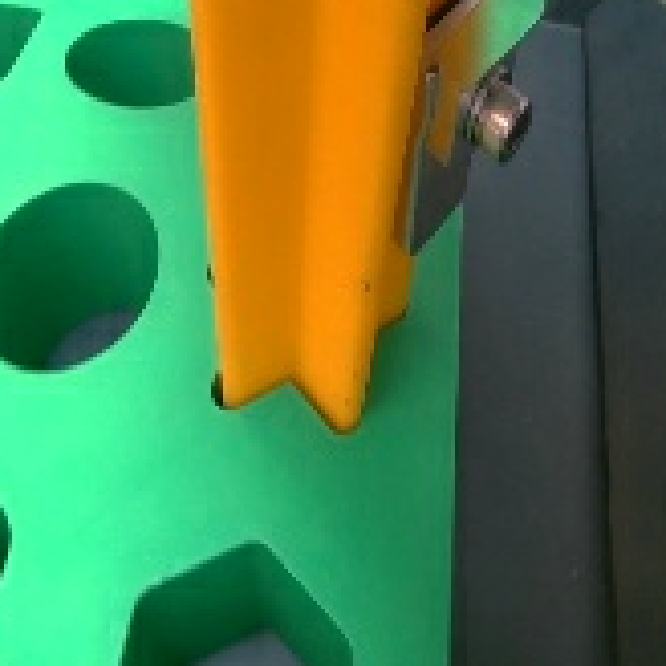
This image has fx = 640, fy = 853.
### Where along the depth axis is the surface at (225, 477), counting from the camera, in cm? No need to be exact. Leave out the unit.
16

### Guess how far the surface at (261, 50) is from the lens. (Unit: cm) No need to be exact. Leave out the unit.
10

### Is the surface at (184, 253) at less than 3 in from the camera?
nope

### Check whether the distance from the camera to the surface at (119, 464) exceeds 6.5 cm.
yep

